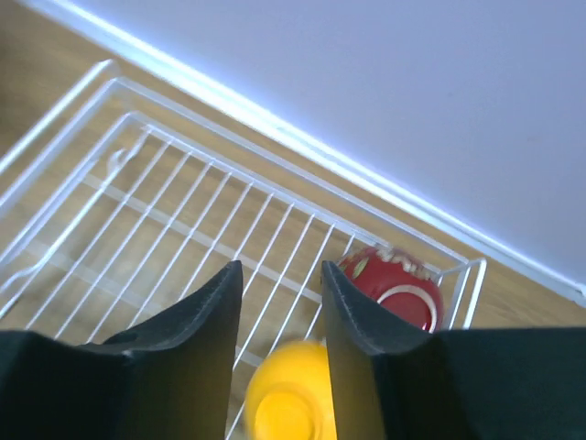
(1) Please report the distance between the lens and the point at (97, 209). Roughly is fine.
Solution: Looks like 42cm.
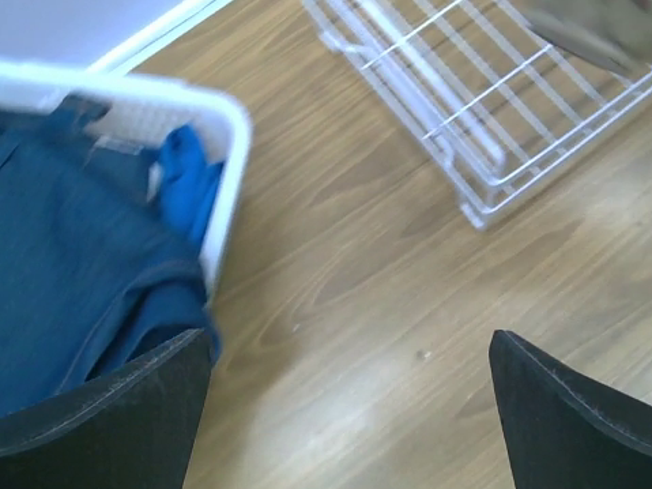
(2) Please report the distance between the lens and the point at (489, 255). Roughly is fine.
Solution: Looks like 44cm.
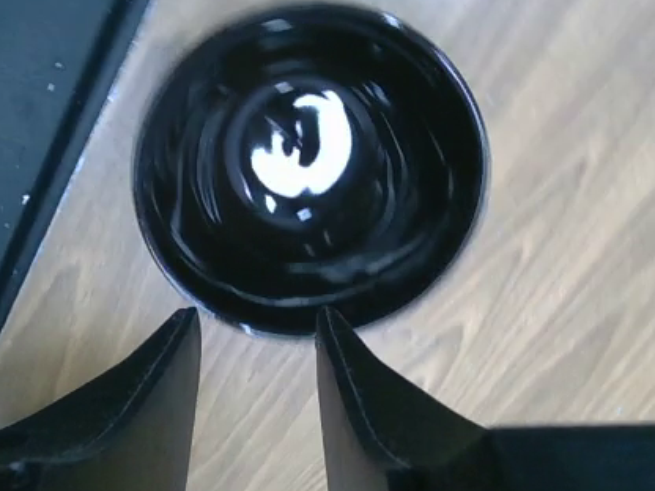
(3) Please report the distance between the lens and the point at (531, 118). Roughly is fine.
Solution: Looks like 26cm.
